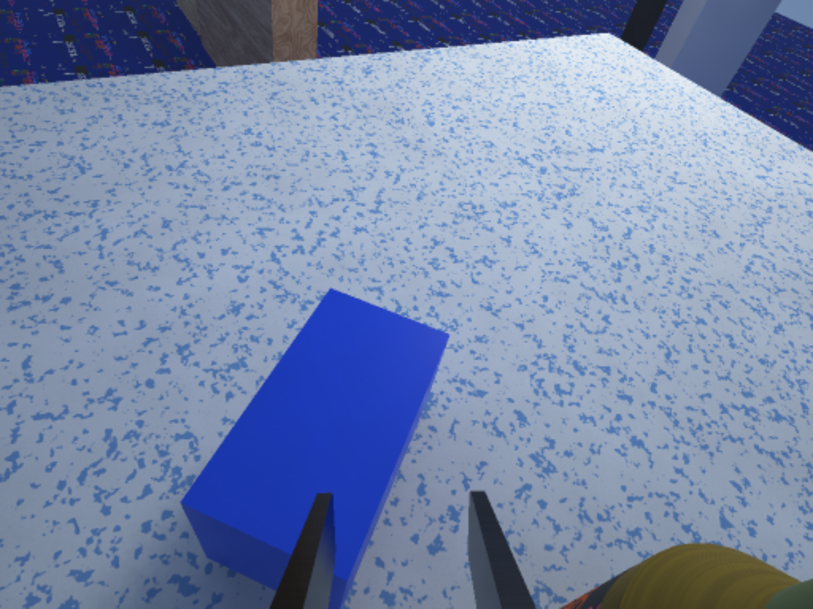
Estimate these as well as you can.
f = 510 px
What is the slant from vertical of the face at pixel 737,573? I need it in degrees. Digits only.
34
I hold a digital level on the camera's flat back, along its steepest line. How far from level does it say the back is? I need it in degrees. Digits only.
42
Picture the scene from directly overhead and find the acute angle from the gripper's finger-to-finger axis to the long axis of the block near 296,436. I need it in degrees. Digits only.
68
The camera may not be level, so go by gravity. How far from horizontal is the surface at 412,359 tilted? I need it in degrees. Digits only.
0
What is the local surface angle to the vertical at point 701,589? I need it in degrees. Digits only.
34
